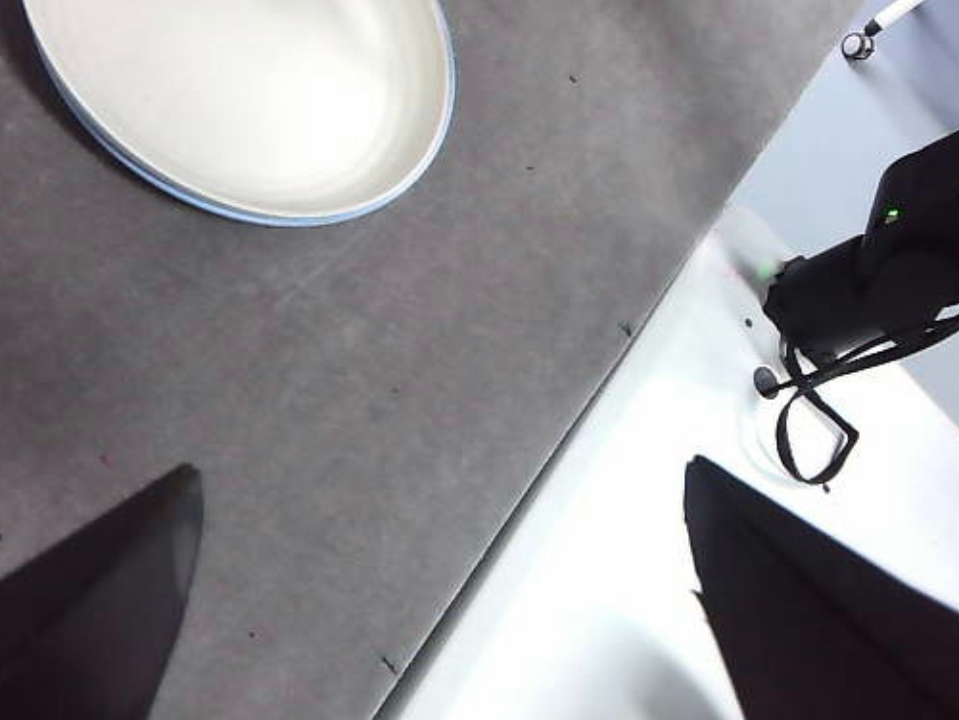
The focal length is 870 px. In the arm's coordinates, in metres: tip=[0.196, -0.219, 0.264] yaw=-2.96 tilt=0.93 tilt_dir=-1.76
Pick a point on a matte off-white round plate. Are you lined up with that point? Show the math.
Matte off-white round plate: pixel (263, 68)
Spot straight below the gripper: (161, 640)
Gap right in the image ~ 0.009 m
Gap up in the image ~ 0.257 m
Image right, in the arm's axes = (cos(yaw), sin(yaw)) = (cos(-2.96), sin(-2.96)) = (-0.984, -0.181)
Image up, in the arm's axes = (-sin(yaw), cos(yaw)) = (0.181, -0.984)
Move = gap right * image right + gap up * image up = 0.009 * (-0.984, -0.181) + 0.257 * (0.181, -0.984) = (0.038, -0.255) m
Target = tip + move = (0.196, -0.219) + (0.038, -0.255) = (0.234, -0.474) m
Distance to move = sqrt(0.038**2 + (-0.255)**2) = 0.258 m
Lined up (within 0.02 m)? 0.258 >= 0.02, so no
